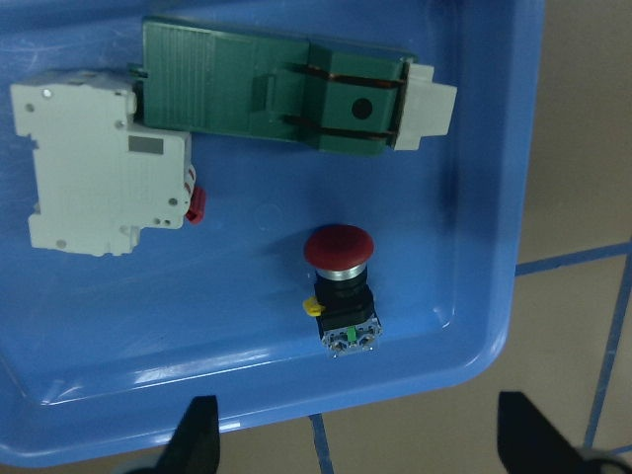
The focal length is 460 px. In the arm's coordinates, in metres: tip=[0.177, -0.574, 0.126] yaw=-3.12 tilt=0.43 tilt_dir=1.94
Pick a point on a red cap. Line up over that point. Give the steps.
Red cap: at (339, 247)
Spot straight below the gripper: (313, 260)
Error right in the image ≈ 0.014 m
Error up in the image ≈ 0.007 m
Image right, in the arm's axes = (cos(yaw), sin(yaw)) = (cos(-3.12), sin(-3.12)) = (-1.000, -0.022)
Image up, in the arm's axes = (-sin(yaw), cos(yaw)) = (0.022, -1.000)
Move = error right · image right + error up · image up = 0.014 · (-1.000, -0.022) + 0.007 · (0.022, -1.000) = (-0.014, -0.007) m
New position = tip + move = (0.177, -0.574) + (-0.014, -0.007) = (0.163, -0.581) m
Distance to move = √((-0.014)² + (-0.007)²) = 0.016 m
Lined up to begin with (within 0.02 m)? 0.016 < 0.02, so yes
